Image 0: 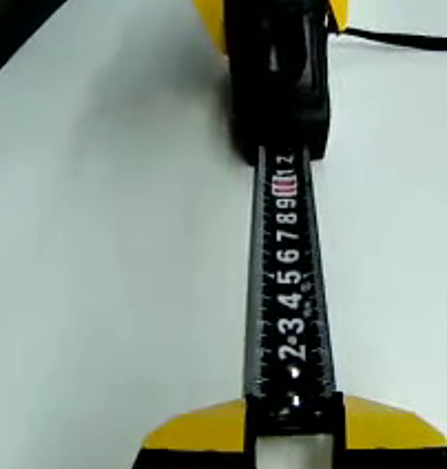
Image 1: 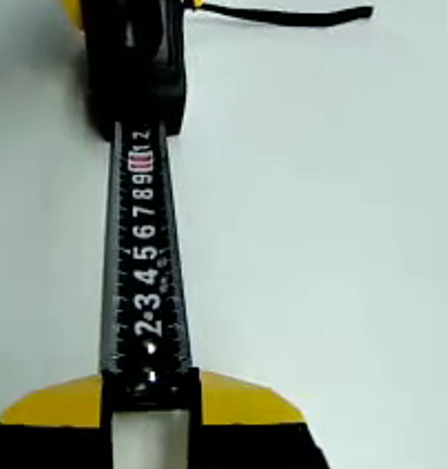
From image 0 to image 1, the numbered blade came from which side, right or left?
right
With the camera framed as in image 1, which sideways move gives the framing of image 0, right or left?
left
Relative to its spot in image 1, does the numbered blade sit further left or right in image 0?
right
